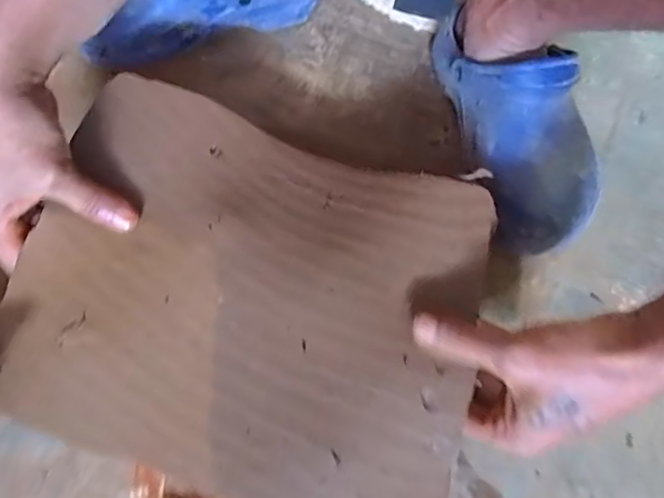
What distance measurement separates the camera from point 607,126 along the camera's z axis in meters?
0.500

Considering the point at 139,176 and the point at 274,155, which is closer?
the point at 139,176

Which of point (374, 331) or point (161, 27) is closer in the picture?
point (374, 331)

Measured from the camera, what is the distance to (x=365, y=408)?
313 mm

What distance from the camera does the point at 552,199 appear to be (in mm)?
402

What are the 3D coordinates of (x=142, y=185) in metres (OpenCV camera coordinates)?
(-0.138, -0.046, 0.347)

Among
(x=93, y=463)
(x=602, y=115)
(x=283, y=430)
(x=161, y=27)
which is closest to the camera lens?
(x=283, y=430)

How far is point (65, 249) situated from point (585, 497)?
0.397 m

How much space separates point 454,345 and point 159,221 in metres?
0.214

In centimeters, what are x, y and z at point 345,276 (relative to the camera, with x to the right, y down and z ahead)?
(0.8, 1.9, 34.4)

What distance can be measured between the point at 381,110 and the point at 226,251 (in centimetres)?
23.9

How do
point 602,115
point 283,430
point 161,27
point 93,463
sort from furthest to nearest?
point 602,115 > point 161,27 > point 93,463 > point 283,430

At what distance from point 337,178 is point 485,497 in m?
0.252

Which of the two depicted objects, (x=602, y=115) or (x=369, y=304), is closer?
(x=369, y=304)

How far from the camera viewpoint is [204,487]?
0.300 metres

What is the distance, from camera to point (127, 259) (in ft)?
1.076

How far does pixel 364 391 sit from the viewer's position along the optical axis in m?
0.316

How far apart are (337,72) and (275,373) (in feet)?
1.057

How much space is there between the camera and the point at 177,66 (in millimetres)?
479

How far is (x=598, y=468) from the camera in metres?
0.372

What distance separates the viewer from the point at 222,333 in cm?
32.2

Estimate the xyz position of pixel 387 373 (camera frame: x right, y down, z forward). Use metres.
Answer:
(0.034, 0.078, 0.320)

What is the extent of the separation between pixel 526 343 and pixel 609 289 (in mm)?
183
